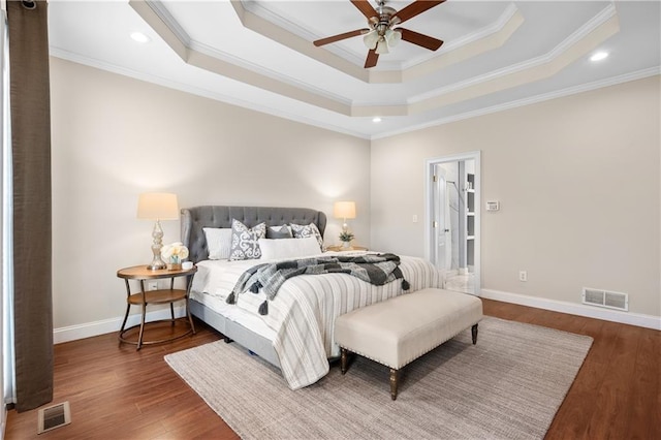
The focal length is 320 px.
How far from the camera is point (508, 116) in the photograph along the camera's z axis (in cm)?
439

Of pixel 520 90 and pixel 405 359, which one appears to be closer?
pixel 405 359

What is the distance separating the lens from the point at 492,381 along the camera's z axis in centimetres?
231

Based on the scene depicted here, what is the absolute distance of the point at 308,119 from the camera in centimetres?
501

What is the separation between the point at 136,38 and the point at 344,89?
7.91 feet

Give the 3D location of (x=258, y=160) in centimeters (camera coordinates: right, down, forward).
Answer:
(-100, -83, 446)

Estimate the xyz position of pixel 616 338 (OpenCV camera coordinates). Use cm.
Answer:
(278, 115, 311)

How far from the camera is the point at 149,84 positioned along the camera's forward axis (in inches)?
137

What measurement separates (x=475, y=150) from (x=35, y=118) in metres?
4.80

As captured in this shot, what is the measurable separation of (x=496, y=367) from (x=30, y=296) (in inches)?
126

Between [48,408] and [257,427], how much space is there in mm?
1341

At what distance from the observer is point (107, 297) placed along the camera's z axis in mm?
3205

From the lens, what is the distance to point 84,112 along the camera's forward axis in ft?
10.1

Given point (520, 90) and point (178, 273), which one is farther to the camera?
point (520, 90)

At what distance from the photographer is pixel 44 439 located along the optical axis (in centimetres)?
170

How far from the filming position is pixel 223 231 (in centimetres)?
374

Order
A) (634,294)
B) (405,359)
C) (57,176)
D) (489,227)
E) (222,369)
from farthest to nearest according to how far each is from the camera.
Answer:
(489,227) → (634,294) → (57,176) → (222,369) → (405,359)

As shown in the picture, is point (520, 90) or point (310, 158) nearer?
point (520, 90)

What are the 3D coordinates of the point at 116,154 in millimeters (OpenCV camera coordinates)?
(-2180, -667, 3250)

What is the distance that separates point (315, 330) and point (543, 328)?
2642 mm

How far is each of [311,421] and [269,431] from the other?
24 cm

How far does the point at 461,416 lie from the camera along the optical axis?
191 cm

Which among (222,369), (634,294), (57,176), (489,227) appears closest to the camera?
(222,369)
